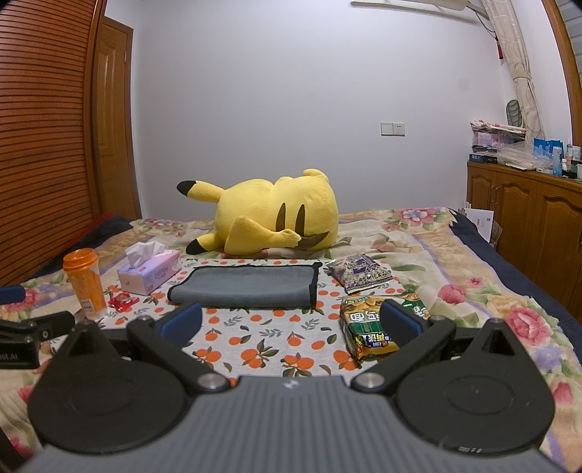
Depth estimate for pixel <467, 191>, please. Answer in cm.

Roughly 166.0 cm.

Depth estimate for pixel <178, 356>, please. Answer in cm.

Roughly 6.4 cm.

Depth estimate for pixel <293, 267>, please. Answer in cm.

Roughly 63.9 cm.

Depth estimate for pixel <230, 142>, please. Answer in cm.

Roughly 176.8 cm.

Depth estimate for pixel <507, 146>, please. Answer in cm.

Roughly 119.0 cm.

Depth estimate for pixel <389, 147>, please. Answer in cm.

Roughly 166.4 cm.

